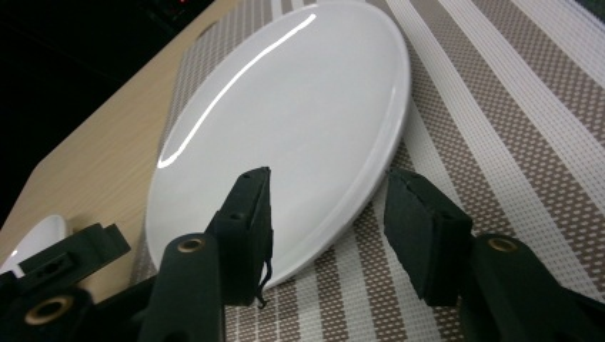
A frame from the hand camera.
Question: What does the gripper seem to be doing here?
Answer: Reaching to grasp a plate

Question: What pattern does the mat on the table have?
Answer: It has alternating white and grey-brown stripes with a woven texture.

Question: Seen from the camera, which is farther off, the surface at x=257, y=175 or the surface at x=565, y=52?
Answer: The surface at x=565, y=52

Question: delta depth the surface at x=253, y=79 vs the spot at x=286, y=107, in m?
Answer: Approximately 0.03 m

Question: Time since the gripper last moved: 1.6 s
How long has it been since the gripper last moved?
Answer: 1.6 s

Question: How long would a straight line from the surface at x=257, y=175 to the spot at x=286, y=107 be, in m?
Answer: Approximately 0.12 m

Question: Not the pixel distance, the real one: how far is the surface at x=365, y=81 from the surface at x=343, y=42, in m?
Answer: Approximately 0.04 m

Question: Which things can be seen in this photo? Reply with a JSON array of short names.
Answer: ["white plate", "striped placemat", "wooden table", "black gripper fingers", "white object at the left edge"]

